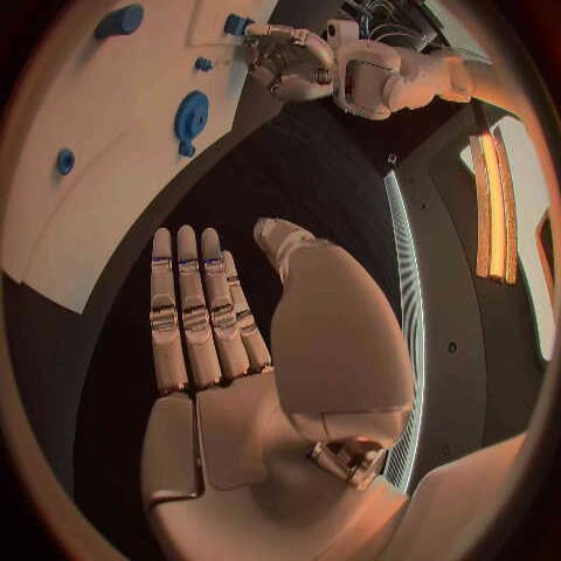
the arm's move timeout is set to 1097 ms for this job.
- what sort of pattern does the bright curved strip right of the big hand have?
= fine, closely spaced lines
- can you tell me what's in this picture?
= a fisheye view of a pale robot hand with its fingers stretched out over a dark floor, with another robot hand near some blue parts on a light table.
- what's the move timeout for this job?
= the move timeout is 1097 ms.
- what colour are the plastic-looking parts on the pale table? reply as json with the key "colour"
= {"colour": "blue"}
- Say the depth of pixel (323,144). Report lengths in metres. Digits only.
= 1.4
